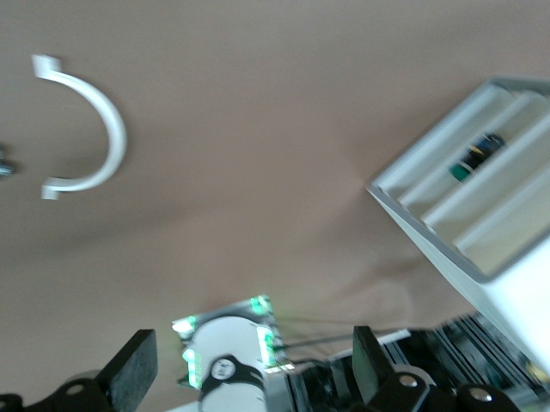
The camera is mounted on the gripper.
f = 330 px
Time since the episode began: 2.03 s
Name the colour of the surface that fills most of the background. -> The surface is a brownish beige.
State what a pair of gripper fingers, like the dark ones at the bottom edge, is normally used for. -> Gripper fingers are normally used to grasp and hold objects.
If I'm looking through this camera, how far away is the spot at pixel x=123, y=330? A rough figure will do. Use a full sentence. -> As far as I can tell, the spot at pixel x=123, y=330 is 644 millimeters from the camera.
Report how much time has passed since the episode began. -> 2.03 s have passed since the episode began.
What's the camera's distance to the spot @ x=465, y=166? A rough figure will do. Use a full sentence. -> The camera sees the spot @ x=465, y=166 at a depth of 498 millimeters.
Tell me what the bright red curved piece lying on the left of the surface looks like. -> It's white, not red.
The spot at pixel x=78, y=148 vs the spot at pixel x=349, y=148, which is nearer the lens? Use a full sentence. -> Of the spot at pixel x=78, y=148 and the spot at pixel x=349, y=148, the shallower in depth is the spot at pixel x=78, y=148.
